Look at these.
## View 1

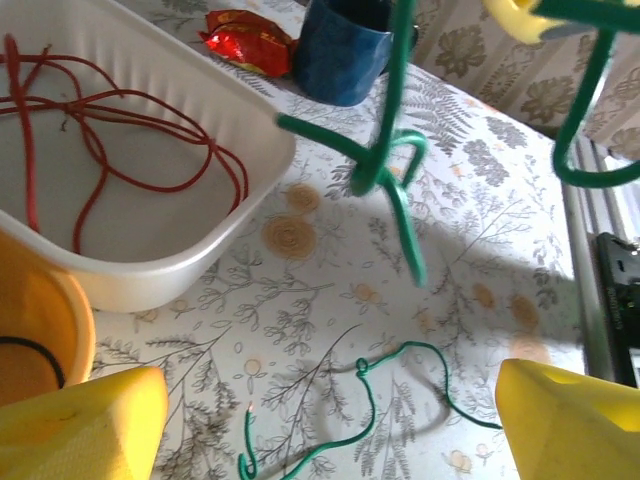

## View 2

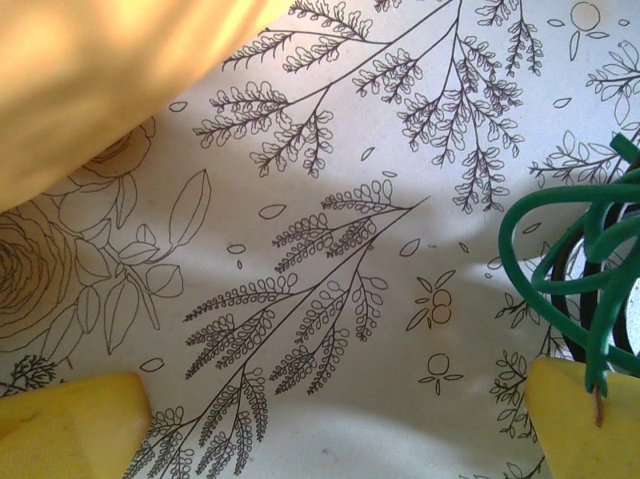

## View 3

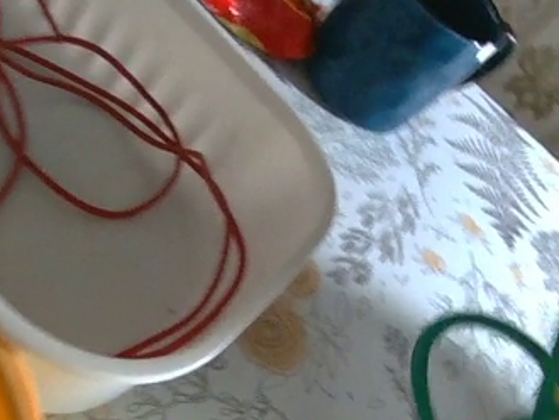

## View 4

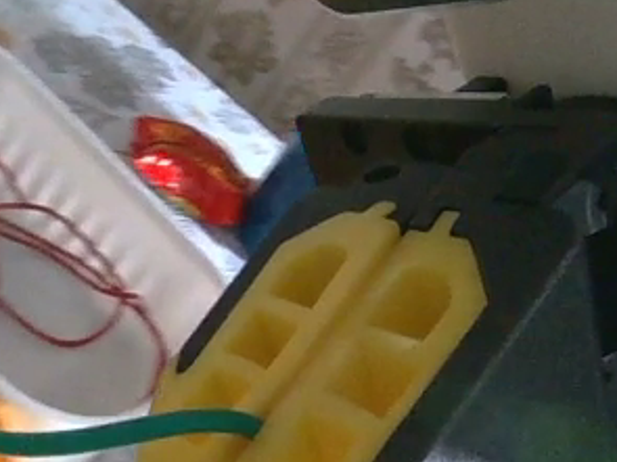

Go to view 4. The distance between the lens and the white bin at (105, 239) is 44.2 centimeters.
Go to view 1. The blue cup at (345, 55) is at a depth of 34.0 centimeters.
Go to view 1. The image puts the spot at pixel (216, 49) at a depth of 35.0 centimeters.
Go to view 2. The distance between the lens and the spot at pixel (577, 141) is 10.8 centimeters.
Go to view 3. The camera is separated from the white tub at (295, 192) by 27.1 centimeters.
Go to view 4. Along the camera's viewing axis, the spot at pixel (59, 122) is 43.8 centimeters out.
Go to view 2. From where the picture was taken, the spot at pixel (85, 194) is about 9.7 centimeters away.
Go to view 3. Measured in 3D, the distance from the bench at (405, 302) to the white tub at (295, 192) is 11.6 centimeters.
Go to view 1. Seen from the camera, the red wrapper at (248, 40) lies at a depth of 35.5 centimeters.
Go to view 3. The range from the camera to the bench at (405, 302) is 35.3 centimeters.
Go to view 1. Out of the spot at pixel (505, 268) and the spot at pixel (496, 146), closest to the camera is the spot at pixel (505, 268).
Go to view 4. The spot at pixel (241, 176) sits 58.9 centimeters from the camera.
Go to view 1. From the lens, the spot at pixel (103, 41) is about 27.5 centimeters away.
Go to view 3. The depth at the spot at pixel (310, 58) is 41.2 centimeters.
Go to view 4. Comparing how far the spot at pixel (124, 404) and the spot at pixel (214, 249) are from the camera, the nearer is the spot at pixel (124, 404).
